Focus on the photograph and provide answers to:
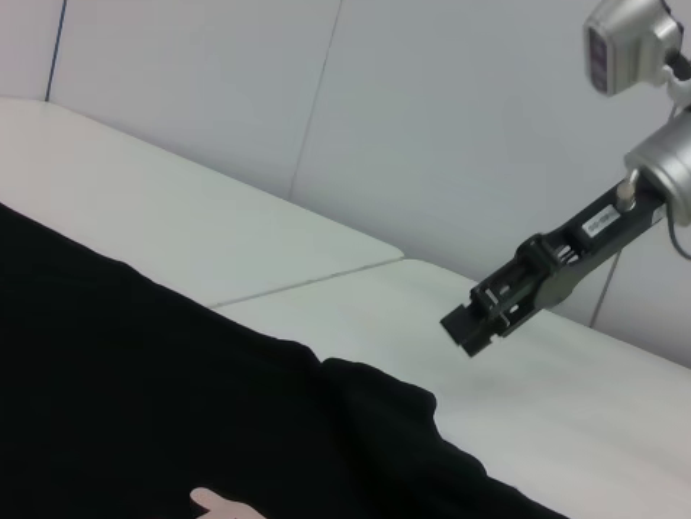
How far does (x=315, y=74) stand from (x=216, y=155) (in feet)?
0.52

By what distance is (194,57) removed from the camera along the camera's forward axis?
1.01 metres

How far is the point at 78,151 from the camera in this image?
921 mm

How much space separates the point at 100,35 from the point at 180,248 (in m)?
0.45

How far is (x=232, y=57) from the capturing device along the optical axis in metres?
0.99

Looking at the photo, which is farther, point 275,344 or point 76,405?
point 275,344

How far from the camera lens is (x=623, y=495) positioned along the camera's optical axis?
0.54 meters

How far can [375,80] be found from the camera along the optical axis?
36.36 inches

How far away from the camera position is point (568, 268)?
544 mm

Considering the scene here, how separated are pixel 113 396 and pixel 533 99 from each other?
0.55m

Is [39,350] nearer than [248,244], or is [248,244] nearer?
[39,350]

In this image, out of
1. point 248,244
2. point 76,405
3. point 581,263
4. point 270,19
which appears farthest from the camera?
point 270,19

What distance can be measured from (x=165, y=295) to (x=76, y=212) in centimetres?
17.2

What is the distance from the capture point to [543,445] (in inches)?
22.46

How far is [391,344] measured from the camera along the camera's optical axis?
662 mm

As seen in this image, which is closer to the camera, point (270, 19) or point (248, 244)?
point (248, 244)

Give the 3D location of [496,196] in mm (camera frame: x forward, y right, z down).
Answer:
(887, 151, -63)

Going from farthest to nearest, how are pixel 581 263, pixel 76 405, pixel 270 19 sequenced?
1. pixel 270 19
2. pixel 581 263
3. pixel 76 405

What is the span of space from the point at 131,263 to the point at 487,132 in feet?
1.29

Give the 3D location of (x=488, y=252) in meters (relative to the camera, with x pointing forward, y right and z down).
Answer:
(0.901, 0.145, -0.007)

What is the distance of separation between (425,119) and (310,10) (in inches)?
6.86

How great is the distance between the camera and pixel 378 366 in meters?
0.62

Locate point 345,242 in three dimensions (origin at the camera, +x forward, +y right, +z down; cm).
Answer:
(89.1, 0.0, -1.7)
